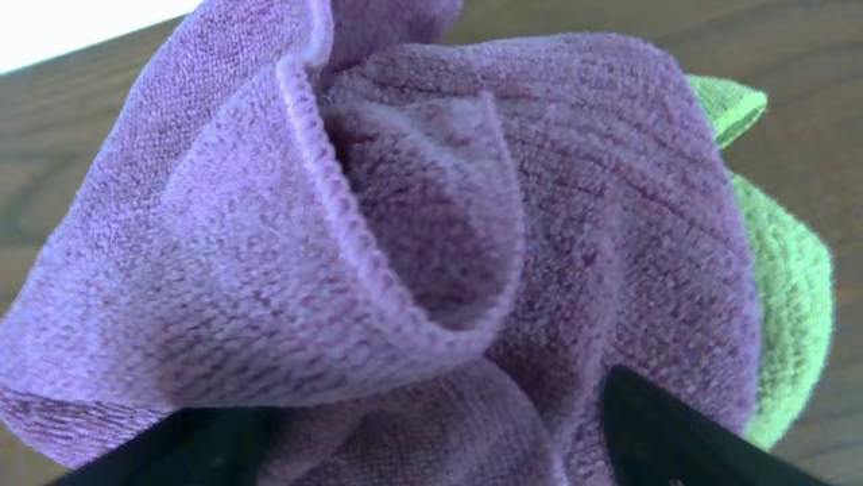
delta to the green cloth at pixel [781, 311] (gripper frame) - right: 9.5 cm, then up: 0.5 cm, then forward: 2.7 cm
